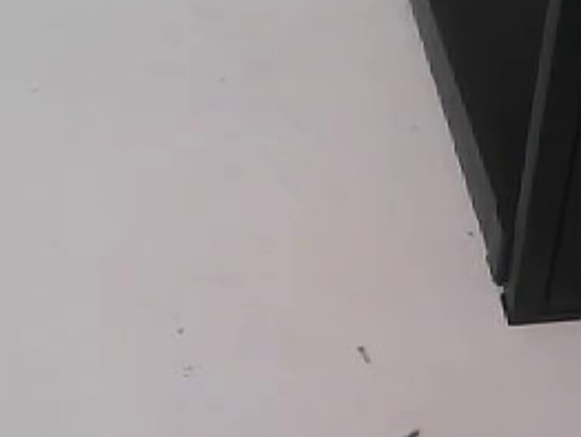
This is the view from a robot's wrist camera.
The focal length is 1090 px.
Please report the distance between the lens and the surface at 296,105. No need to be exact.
48 cm
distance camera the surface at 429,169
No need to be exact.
44 cm
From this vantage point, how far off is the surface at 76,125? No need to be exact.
47 cm
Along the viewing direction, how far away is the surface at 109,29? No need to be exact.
53 cm
